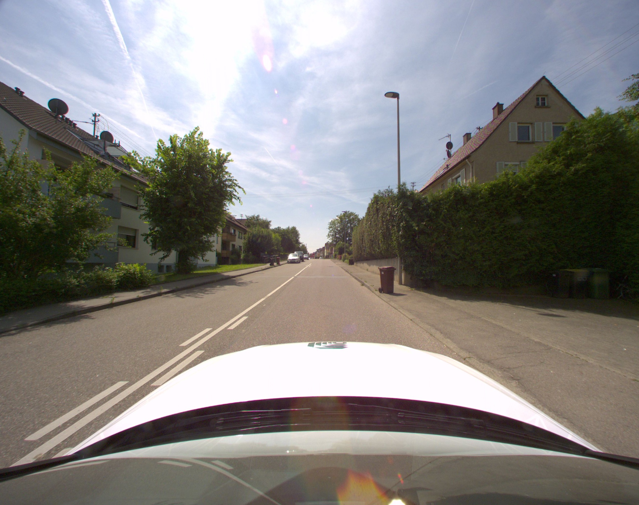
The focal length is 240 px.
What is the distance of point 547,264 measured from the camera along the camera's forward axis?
9.18 metres

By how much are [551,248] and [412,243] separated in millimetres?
4985

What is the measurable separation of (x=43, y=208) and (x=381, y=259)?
1353 cm

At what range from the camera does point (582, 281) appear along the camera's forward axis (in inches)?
336

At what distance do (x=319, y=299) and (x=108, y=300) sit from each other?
20.7 ft

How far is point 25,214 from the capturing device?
5707mm

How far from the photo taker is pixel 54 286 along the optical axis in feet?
22.5

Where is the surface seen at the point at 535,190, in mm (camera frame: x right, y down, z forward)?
(7715, -2179, 8740)

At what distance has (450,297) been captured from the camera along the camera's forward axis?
760 cm

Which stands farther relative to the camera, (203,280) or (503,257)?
(203,280)

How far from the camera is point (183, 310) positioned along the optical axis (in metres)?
6.46

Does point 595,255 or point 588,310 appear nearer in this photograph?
point 588,310

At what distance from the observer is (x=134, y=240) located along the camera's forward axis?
16.9 meters

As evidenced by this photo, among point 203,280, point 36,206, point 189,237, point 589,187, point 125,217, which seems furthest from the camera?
point 125,217

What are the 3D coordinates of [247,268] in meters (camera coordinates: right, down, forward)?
(-7.24, 1.62, 22.69)

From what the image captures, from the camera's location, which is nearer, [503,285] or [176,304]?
[176,304]

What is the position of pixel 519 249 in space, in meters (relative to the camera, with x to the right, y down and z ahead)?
(7.53, -0.07, 9.21)

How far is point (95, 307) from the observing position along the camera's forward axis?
657 centimetres

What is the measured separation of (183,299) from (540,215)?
42.9 ft

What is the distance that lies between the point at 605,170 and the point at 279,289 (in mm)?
12740

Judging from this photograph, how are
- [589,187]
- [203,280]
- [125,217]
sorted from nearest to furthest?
1. [589,187]
2. [203,280]
3. [125,217]

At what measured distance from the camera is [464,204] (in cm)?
942

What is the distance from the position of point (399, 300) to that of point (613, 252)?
838 centimetres
